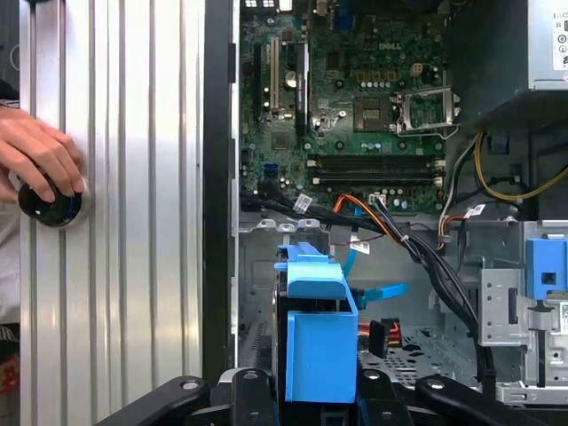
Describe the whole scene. An open desktop computer case shows a green circuit board, bundled cables and a metal chassis. A gripper at the bottom of the view is in front of a bright blue plastic part. On the left is a ridged silvery surface, with a person's hand on a round dark object at its edge.
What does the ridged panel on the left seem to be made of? Silvery metal, possibly aluminum
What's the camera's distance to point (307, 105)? It's about 358 mm away.
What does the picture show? A view from above of an opened desktop computer with a gripper reaching in from the bottom, beside a ridged metal surface and a person's hand.
